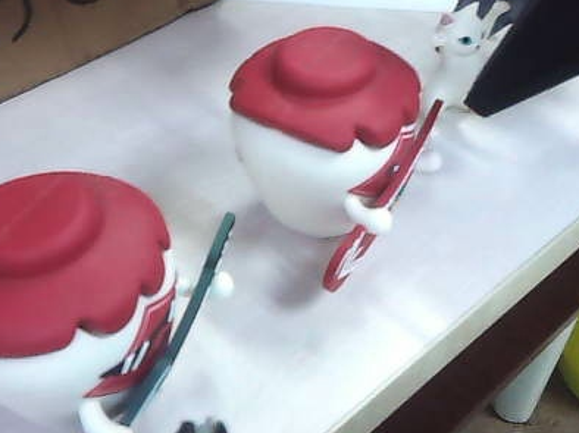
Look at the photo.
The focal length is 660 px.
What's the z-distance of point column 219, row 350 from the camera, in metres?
Approx. 0.227 m.
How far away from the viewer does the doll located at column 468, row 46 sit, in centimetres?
Approx. 27.8 cm.
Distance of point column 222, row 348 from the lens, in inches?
Approx. 8.9 in.
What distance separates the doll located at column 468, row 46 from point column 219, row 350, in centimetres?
Approx. 16.0 cm.
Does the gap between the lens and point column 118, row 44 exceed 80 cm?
Nope.
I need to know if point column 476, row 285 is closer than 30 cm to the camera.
Yep.
